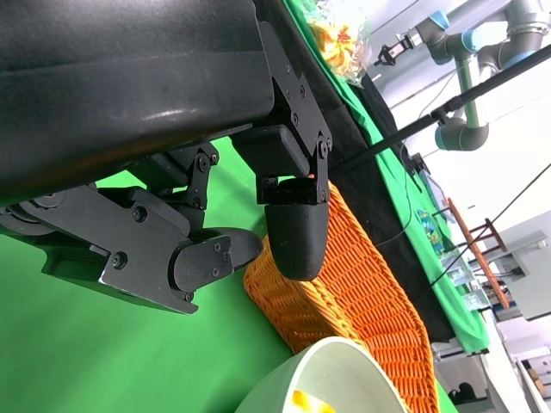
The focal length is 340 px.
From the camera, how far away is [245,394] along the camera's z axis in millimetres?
274

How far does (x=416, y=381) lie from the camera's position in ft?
1.331

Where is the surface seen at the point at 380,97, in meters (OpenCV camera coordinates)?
(0.377, -0.418, 1.287)

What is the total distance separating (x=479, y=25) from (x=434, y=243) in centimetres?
103.5

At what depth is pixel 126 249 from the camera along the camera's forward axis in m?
0.083

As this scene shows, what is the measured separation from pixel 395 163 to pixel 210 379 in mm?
854

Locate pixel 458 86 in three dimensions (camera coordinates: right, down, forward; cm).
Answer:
(88.7, -60.4, 167.7)

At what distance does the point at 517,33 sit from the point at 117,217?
5.759ft

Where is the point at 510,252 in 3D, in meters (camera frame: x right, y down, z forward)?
(0.990, 0.197, 1.441)

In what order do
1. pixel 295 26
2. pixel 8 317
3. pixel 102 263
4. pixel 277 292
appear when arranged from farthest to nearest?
pixel 295 26
pixel 277 292
pixel 8 317
pixel 102 263

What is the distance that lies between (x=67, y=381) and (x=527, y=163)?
2.223m

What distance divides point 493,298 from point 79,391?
117.5cm

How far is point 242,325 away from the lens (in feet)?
1.012

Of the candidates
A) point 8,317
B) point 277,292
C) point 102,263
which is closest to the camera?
point 102,263

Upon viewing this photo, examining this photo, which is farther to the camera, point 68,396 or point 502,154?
point 502,154

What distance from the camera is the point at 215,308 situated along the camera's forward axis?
29.2 centimetres

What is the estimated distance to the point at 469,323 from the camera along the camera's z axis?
0.936m

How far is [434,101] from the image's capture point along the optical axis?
174.7 centimetres

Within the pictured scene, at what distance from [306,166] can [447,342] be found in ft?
3.413

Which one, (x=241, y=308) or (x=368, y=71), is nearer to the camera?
(x=241, y=308)

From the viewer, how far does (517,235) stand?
1.470 m

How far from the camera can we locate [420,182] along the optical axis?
1.330 metres

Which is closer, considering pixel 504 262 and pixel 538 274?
pixel 538 274
